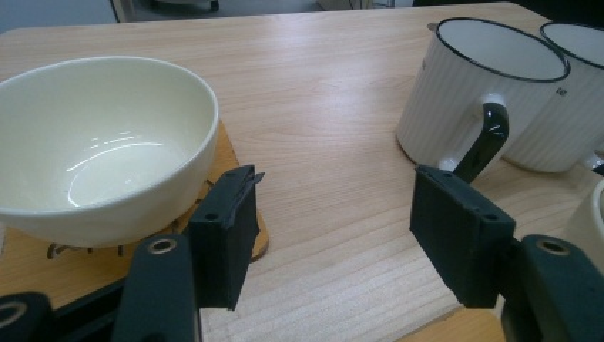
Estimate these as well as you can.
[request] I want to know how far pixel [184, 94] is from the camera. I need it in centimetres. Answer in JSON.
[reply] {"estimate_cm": 19.7}
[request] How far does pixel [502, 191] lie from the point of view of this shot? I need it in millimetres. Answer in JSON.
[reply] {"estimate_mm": 247}
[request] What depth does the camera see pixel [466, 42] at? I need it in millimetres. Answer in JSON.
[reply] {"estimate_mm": 240}
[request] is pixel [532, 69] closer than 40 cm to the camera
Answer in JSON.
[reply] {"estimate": true}
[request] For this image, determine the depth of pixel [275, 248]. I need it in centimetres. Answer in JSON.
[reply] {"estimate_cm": 19.3}
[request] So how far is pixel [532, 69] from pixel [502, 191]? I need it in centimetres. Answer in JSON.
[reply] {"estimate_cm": 9.4}
